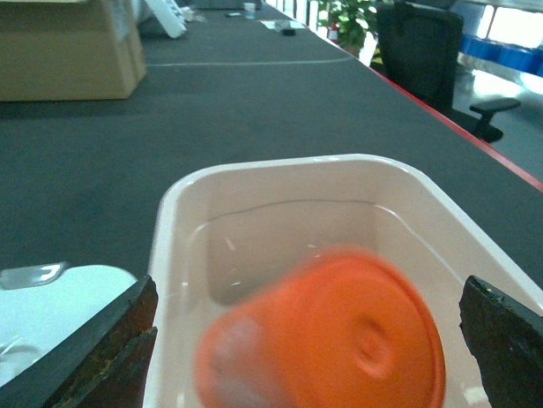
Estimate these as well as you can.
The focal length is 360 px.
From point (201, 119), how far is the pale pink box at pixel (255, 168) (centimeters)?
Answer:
56.0 cm
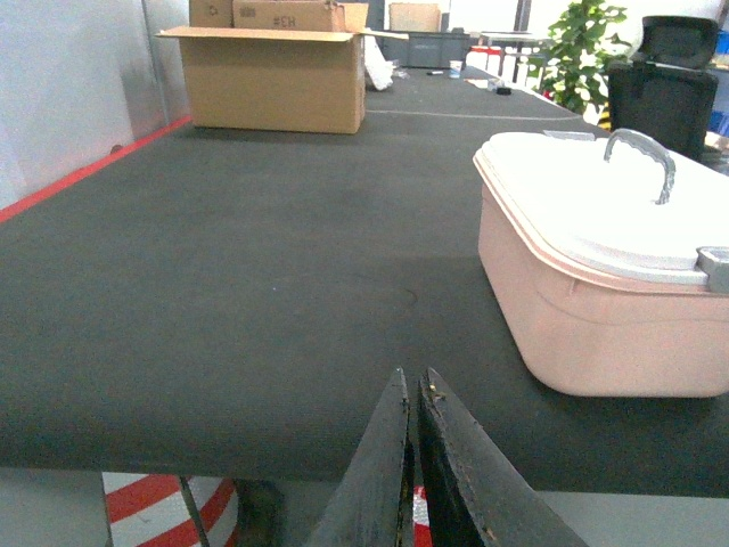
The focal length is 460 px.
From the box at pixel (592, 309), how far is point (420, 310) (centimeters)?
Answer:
21.8 cm
